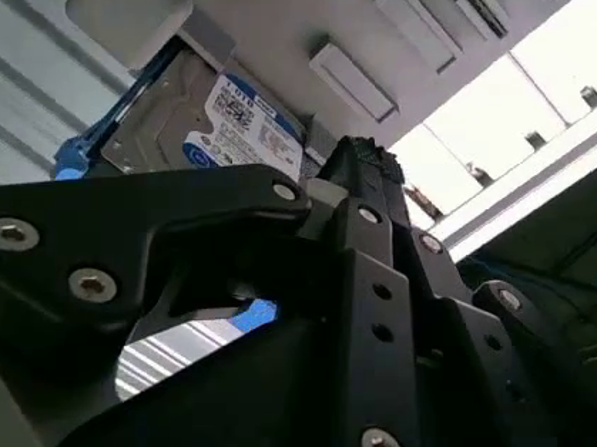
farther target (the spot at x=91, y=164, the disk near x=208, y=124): the disk near x=208, y=124
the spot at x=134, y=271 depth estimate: 7.7 centimetres
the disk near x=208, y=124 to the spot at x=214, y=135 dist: 0.7 centimetres
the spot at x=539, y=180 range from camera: 35.6 centimetres
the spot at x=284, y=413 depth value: 7.3 centimetres
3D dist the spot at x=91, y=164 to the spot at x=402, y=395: 14.8 centimetres
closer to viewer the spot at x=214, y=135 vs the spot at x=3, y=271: the spot at x=3, y=271
